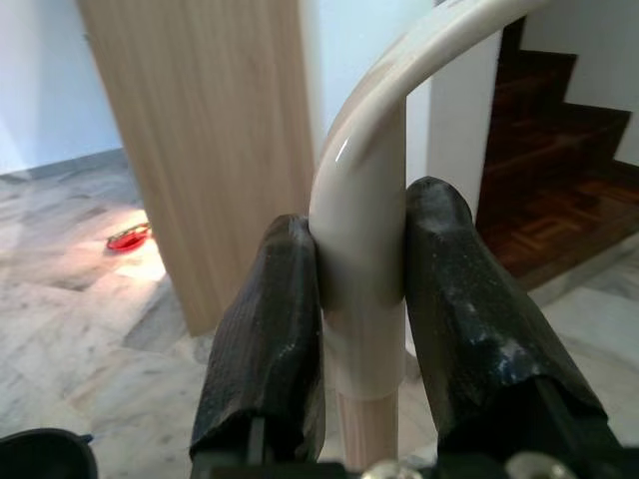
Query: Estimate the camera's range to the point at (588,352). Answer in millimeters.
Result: 1004 mm
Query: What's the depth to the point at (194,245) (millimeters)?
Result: 1094 mm
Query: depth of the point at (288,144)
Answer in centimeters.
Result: 106.7 cm
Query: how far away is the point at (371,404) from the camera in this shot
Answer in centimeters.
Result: 10.9 cm
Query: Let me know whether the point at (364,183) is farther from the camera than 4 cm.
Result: yes
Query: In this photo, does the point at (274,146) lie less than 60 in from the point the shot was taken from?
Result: yes
